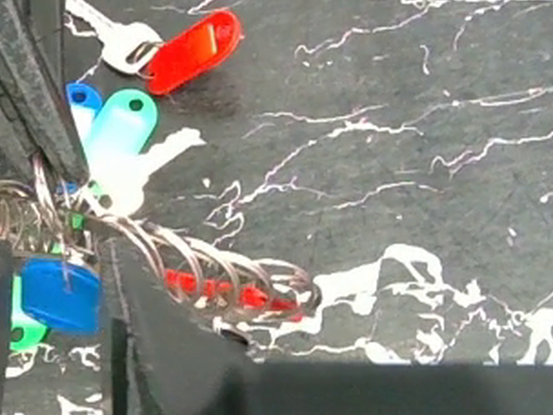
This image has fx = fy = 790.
Question: Please tell me the depth of the red plastic cap at (x=195, y=48) as seen from the camera. (Unit: mm) No need to be exact. Reply in plain English.
Answer: The distance between the camera and the red plastic cap at (x=195, y=48) comes out to 312 mm.

Question: Camera-to-blue plastic cap at (x=60, y=295) range? (Unit: mm) No need to be exact. Reply in plain English.
Answer: The distance between the lens and the blue plastic cap at (x=60, y=295) is 187 mm.

Question: What distance separates the pale teal-capped key at (x=122, y=126) from the camera? (Unit: mm) No need to be exact. Reply in plain English.
Answer: Judging by eye, the pale teal-capped key at (x=122, y=126) is 317 mm from the camera.

Question: Find the difference in distance from the camera, point (x=490, y=151) versus point (x=390, y=377). (Unit: mm) No need to be exact. Reply in plain English.
Answer: Relative to the camera, point (x=490, y=151) is deeper than point (x=390, y=377) by 285 mm.

Question: how far is the blue plastic cap at (x=60, y=295) from the red plastic cap at (x=195, y=48) in real life
(Unit: mm) No need to be exact. Reply in plain English.
Answer: In the real scene, the red plastic cap at (x=195, y=48) and the blue plastic cap at (x=60, y=295) are separated by 152 mm, point to point.

